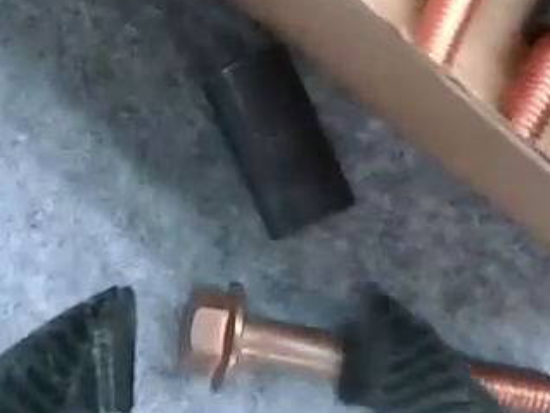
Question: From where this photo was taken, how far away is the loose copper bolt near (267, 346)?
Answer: 15.1 centimeters.

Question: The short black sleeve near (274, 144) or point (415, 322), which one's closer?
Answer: Point (415, 322).

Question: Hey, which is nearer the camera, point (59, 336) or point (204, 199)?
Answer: Point (59, 336).

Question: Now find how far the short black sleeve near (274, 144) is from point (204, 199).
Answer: 2.0 centimeters.

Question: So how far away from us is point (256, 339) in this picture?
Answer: 15.0 centimeters.

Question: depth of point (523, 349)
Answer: 17.0 centimeters.

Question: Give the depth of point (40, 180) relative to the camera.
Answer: 15.9 centimeters.

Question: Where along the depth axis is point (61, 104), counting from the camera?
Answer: 16.0 centimeters.

